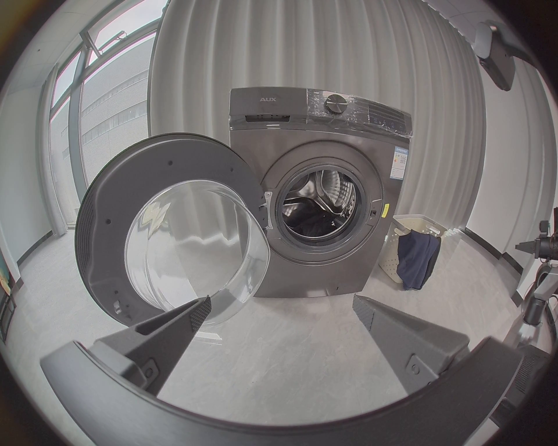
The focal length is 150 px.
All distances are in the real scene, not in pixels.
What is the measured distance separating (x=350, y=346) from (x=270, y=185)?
697 millimetres

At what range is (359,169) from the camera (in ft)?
1.42

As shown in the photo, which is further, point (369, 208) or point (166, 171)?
point (369, 208)

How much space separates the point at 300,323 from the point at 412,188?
138.0cm

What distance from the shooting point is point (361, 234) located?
53.8 cm

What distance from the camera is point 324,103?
336 millimetres

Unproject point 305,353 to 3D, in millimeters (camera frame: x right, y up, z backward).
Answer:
(102, -505, -461)

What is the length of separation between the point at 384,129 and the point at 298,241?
47.8cm

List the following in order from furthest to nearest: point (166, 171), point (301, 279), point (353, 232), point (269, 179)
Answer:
point (301, 279), point (353, 232), point (269, 179), point (166, 171)

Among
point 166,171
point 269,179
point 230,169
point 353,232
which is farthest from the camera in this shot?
point 353,232

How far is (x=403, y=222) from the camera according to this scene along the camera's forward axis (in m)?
0.81

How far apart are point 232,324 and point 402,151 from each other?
3.104ft

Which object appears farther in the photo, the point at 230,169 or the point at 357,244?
the point at 357,244

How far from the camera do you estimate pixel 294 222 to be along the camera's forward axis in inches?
33.23

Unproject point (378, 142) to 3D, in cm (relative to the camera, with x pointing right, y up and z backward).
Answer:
(30.9, 25.0, -38.1)

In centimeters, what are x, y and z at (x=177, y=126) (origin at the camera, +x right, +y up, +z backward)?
(-63.9, 61.1, -73.5)

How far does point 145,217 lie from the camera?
0.18m

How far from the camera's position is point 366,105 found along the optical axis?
1.095 feet

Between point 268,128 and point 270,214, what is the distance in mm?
263

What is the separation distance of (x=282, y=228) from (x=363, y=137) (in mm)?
392

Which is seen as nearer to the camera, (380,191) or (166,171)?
(166,171)

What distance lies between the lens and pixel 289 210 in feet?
2.63

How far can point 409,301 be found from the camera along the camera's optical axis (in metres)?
0.61
